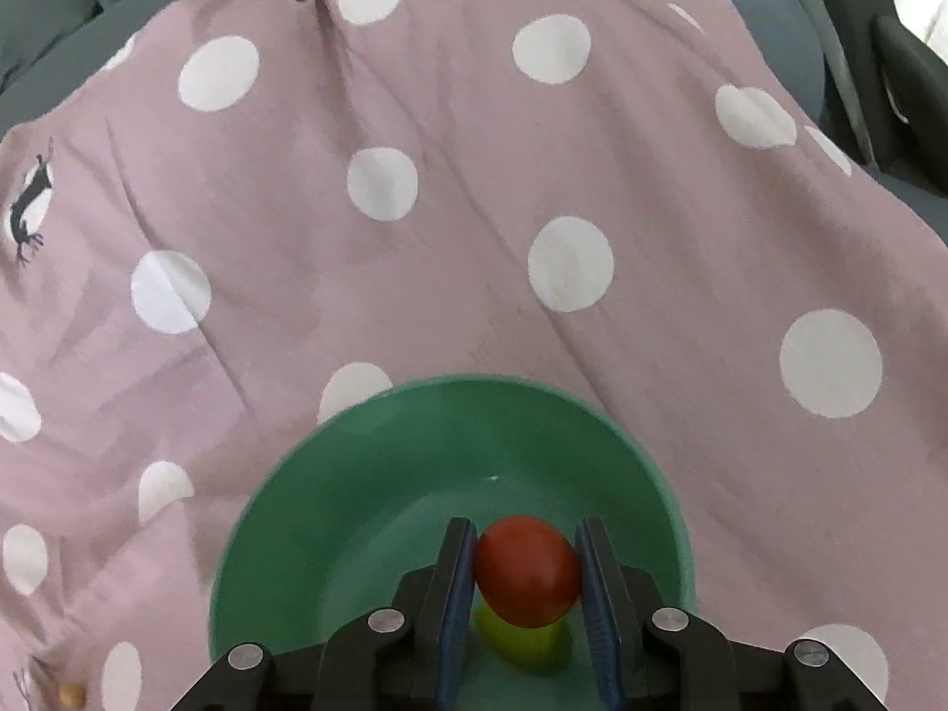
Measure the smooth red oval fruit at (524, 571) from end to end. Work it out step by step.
True size ~ 2.5 cm
Opposite edges: (484, 598), (569, 543)
Apparent size = sqrt((569 - 484)**2 + (598 - 543)**2) = 101 px
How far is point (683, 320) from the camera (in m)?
0.296
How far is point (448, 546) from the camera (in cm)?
10.6
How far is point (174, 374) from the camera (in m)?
0.304
